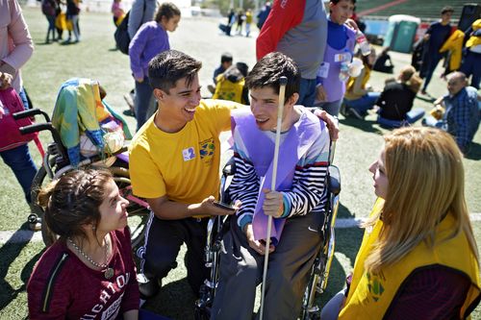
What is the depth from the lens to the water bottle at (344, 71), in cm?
378.5
